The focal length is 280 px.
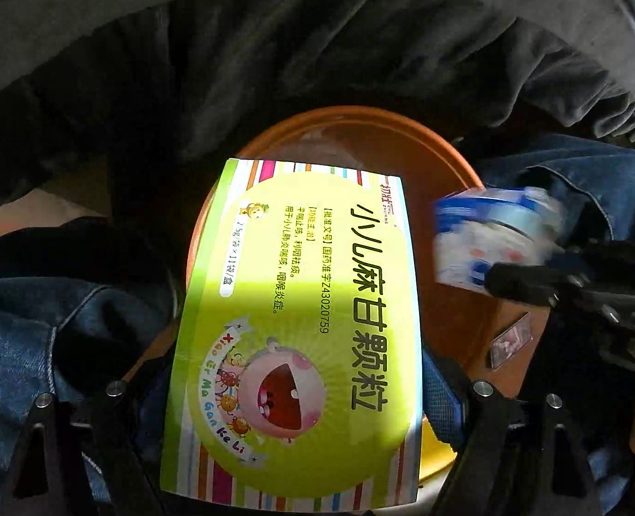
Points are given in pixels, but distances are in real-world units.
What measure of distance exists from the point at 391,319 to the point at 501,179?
287mm

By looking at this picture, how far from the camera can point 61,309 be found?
4.71 inches

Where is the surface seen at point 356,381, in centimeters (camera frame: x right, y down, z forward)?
(1.2, 3.7, 8.1)

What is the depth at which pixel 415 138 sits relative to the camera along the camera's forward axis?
0.19 m

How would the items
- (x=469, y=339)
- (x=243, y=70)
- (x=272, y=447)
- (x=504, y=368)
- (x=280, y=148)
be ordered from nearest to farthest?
(x=272, y=447) < (x=243, y=70) < (x=280, y=148) < (x=469, y=339) < (x=504, y=368)

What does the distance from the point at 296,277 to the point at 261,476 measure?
66mm

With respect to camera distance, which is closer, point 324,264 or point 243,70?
point 324,264

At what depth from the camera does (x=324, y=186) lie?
0.382ft

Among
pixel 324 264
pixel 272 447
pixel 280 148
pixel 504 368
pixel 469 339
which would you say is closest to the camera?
pixel 272 447

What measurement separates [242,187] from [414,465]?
0.395 ft

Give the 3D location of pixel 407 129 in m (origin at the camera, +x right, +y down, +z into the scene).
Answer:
(0.065, -0.090, 0.179)

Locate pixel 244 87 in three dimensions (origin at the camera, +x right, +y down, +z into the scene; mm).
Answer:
(-48, -115, 162)

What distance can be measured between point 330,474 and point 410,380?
3.9cm

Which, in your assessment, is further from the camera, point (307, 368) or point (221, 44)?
point (221, 44)

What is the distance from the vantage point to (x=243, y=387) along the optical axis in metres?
0.08

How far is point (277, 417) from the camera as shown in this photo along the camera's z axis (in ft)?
0.24

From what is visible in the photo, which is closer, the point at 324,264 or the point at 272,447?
the point at 272,447

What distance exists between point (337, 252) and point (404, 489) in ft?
0.28

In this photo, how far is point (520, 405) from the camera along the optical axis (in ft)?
0.20

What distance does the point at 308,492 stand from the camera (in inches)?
2.45

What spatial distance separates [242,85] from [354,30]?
0.266 ft

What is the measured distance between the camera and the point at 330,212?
0.362ft

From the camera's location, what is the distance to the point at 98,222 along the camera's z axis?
0.830 ft
